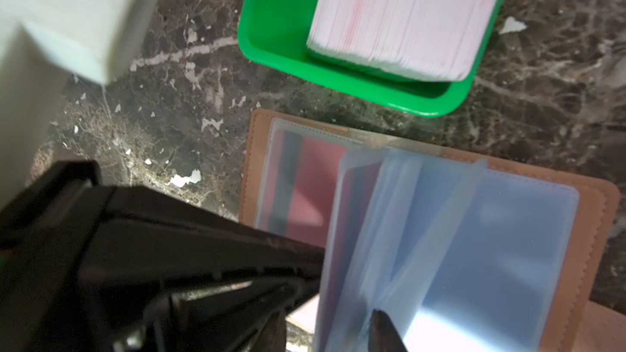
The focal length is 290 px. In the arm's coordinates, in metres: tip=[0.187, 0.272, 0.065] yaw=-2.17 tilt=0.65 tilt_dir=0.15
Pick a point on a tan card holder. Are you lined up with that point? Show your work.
Tan card holder: at (594, 234)
Where the gripper would land if it went straight down: (325, 325)
Offset right in the picture ≈ 0.083 m
Offset up in the picture ≈ 0.026 m
Picture right, in the arm's axes = (cos(yaw), sin(yaw)) = (cos(-2.17), sin(-2.17)) = (-0.564, -0.826)
Picture up, in the arm's axes = (-sin(yaw), cos(yaw)) = (0.826, -0.564)
Move = offset right × picture right + offset up × picture up = 0.083 × (-0.564, -0.826) + 0.026 × (0.826, -0.564) = (-0.025, -0.083) m
New position = tip + move = (0.187, 0.272) + (-0.025, -0.083) = (0.162, 0.189) m
Length of the move = √((-0.025)² + (-0.083)²) = 0.087 m
Lined up (within 0.02 m)? 0.087 ≥ 0.02, so no
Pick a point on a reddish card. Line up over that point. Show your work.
Reddish card: at (303, 197)
Where the gripper would land if it went straight down: (325, 325)
Offset right in the picture ≈ -0.042 m
Offset up in the picture ≈ 0.031 m
Picture right, in the arm's axes = (cos(yaw), sin(yaw)) = (cos(-2.17), sin(-2.17)) = (-0.564, -0.826)
Picture up, in the arm's axes = (-sin(yaw), cos(yaw)) = (0.826, -0.564)
Move = offset right × picture right + offset up × picture up = -0.042 × (-0.564, -0.826) + 0.031 × (0.826, -0.564) = (0.049, 0.017) m
New position = tip + move = (0.187, 0.272) + (0.049, 0.017) = (0.236, 0.289) m
Length of the move = √(0.049² + 0.017²) = 0.052 m
Lined up to begin with (within 0.02 m)? 0.052 ≥ 0.02, so no
